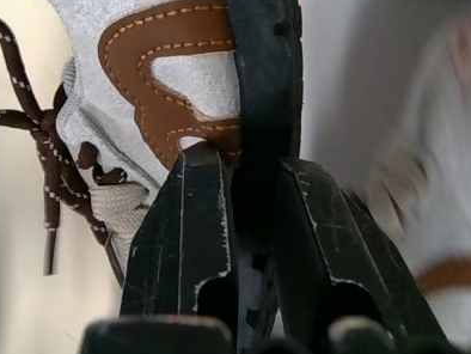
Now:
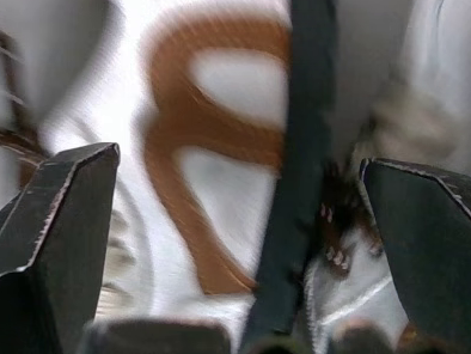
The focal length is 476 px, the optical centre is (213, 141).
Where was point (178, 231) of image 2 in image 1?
hidden
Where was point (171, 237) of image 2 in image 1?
hidden
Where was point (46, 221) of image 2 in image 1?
on the gripper
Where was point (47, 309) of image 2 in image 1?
on the gripper
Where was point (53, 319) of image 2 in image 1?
on the gripper
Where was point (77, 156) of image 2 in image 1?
on the gripper
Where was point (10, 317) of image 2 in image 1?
on the gripper
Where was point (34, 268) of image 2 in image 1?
on the gripper
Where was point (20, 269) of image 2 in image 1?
on the gripper
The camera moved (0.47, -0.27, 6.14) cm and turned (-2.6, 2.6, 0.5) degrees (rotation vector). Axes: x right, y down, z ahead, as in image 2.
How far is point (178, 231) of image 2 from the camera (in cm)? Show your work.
Match in image 1: hidden, so can't triangulate
Depth ~ 11.9 cm
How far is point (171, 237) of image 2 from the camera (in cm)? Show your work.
Match in image 1: hidden, so can't triangulate
Depth ~ 11.9 cm
